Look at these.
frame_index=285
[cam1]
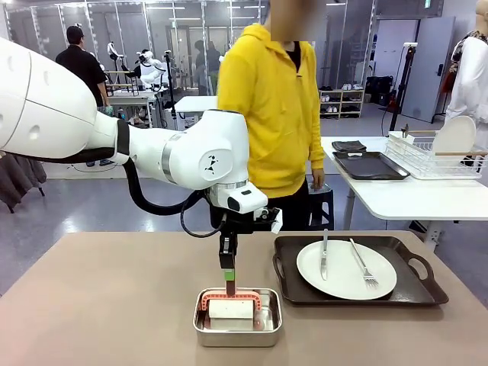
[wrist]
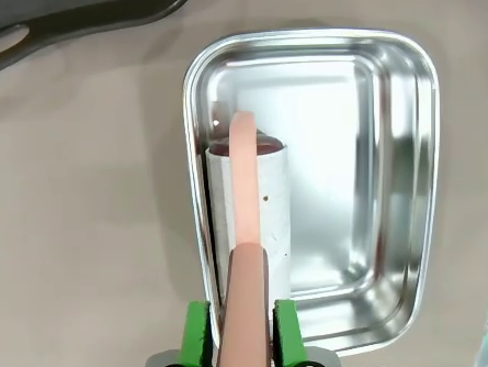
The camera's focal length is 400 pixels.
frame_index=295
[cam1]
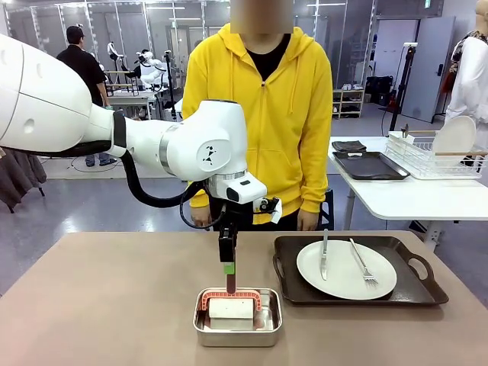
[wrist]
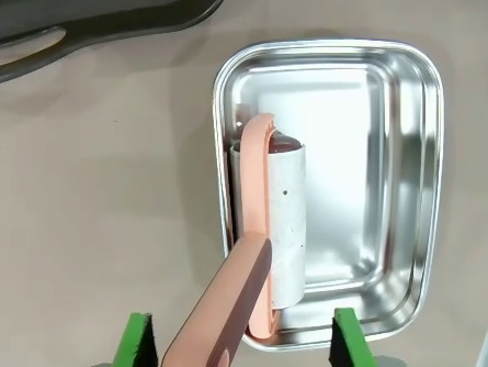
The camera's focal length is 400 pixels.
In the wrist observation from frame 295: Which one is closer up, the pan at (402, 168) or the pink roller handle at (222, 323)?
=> the pink roller handle
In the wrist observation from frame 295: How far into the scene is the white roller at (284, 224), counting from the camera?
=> 22.4 cm
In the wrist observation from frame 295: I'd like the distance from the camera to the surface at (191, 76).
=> 24.5 cm
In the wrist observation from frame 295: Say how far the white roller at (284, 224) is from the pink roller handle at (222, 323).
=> 9.5 cm
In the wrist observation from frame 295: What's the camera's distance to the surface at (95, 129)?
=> 25.0 cm
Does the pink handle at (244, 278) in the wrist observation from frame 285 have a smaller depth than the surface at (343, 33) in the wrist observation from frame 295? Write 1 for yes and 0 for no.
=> 1
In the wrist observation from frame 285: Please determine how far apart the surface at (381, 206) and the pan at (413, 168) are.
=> 4.4 cm
